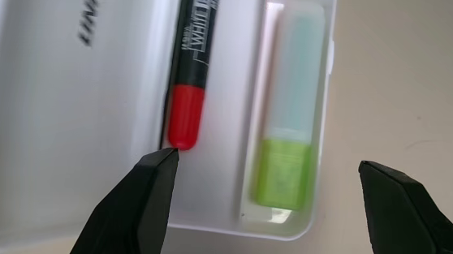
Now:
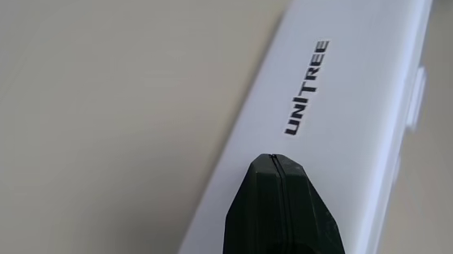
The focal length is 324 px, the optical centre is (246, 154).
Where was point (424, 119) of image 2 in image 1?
[346, 0]
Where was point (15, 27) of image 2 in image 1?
out of view
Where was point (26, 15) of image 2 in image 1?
out of view
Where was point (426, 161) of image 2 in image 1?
[352, 45]
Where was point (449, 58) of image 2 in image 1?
out of view
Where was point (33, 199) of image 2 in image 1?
out of view
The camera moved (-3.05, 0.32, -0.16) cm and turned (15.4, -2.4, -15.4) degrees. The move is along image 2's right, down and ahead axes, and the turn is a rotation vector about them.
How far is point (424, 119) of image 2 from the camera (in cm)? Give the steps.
Same point in image 1: (346, 0)
Lens distortion: small
Without the rotation = (346, 0) rotated by (-15.4, 2.4, 15.4) degrees = (377, 125)
Parallax in x = 377 − 424 = -47 px
Pixels from centre = 377 − 246 = 131 px
Depth = (focal length × move right − pixels from centre × move ahead) / parallax = (324 × (-3.05) − 131 × (-0.16)) / (-47) = (-988.2 − (-20.96)) / (-47) = -967.24 / (-47) = 20.6 cm
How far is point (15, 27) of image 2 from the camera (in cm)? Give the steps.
Same point in image 1: out of view, so can't triangulate
Estimated depth ≈ 21.4 cm
